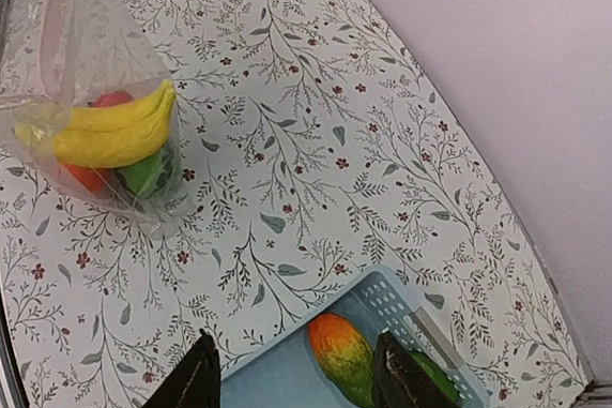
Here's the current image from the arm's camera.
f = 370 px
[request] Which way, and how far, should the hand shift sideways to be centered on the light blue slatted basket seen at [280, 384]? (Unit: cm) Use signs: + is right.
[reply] -1.1
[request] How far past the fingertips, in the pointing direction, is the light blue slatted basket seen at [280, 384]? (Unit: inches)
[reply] 5.7
